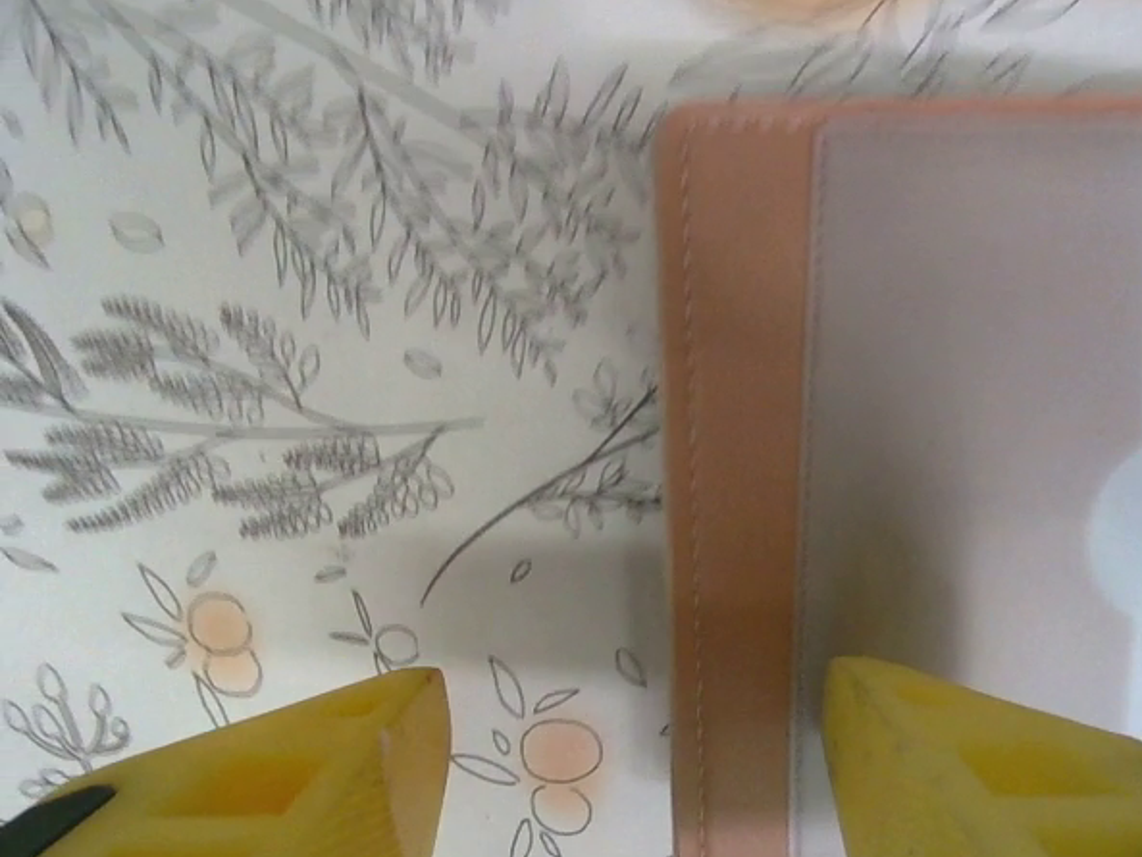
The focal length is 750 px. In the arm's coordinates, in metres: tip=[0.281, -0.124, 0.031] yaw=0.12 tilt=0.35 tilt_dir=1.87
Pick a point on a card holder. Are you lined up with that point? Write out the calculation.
Card holder: pixel (948, 316)
Going straight down, the gripper lands at: (644, 640)
Offset right in the picture ≈ 0.041 m
Offset up in the picture ≈ 0.046 m
Picture right, in the arm's axes = (cos(yaw), sin(yaw)) = (cos(0.12), sin(0.12)) = (0.993, 0.120)
Picture up, in the arm's axes = (-sin(yaw), cos(yaw)) = (-0.120, 0.993)
Move = offset right × picture right + offset up × picture up = 0.041 × (0.993, 0.120) + 0.046 × (-0.120, 0.993) = (0.035, 0.051) m
Goal = tip + move = (0.281, -0.124) + (0.035, 0.051) = (0.316, -0.073) m
Distance to move = √(0.035² + 0.051²) = 0.062 m
Lined up (within 0.02 m)? 0.062 ≥ 0.02, so no
